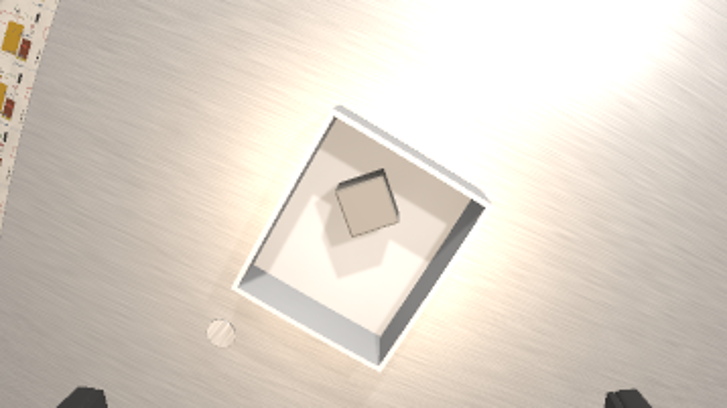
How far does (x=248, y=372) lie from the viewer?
429mm

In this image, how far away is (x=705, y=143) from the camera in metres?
0.371

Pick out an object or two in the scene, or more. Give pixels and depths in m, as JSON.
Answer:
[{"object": "block", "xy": [366, 204], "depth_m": 0.359}, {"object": "tray", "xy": [372, 268], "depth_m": 0.402}, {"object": "coin", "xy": [220, 333], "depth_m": 0.421}]

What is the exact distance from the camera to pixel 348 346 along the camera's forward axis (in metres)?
0.372

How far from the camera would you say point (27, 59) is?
132.8cm

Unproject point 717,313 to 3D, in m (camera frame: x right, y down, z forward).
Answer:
(0.286, 0.087, 0.399)

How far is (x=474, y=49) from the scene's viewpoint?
14.50 inches

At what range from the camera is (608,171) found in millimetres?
381

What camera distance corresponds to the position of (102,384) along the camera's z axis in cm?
44.1

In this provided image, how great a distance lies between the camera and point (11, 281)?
0.425 m
